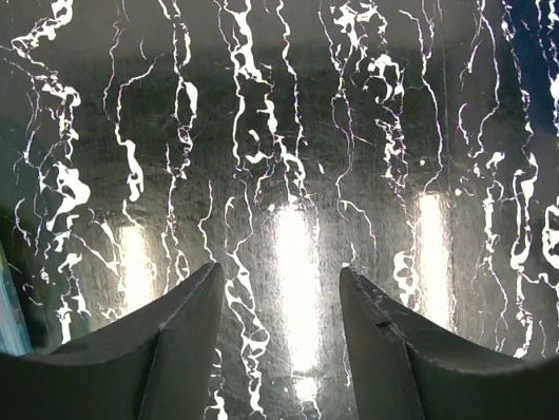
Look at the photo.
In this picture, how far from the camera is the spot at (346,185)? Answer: 39.1 cm
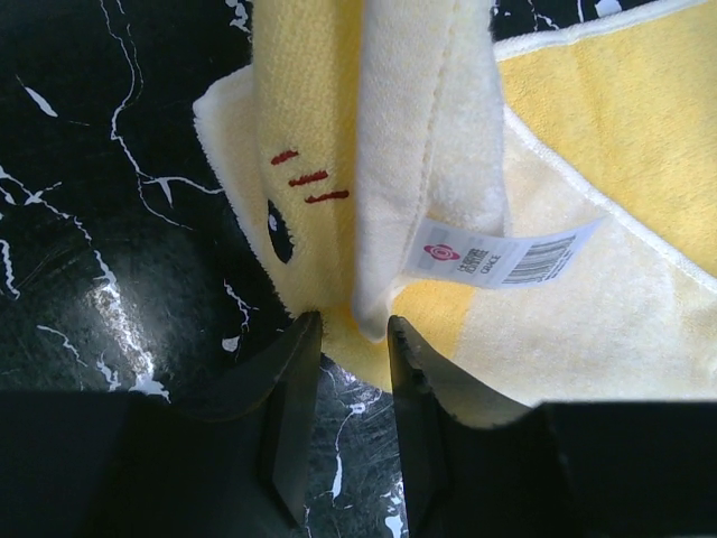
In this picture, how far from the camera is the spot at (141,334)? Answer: 14.8 cm
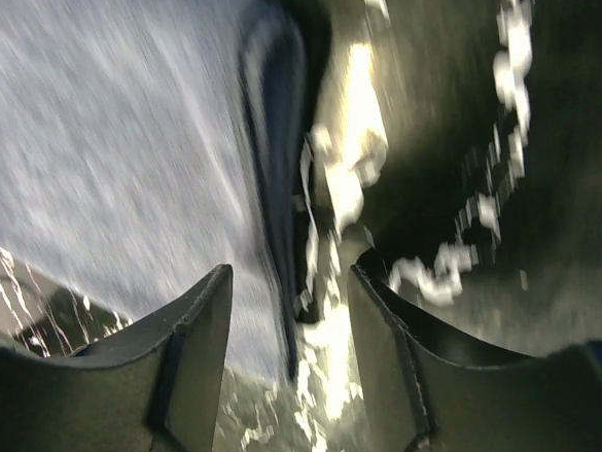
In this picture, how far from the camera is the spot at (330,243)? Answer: 15.2 cm
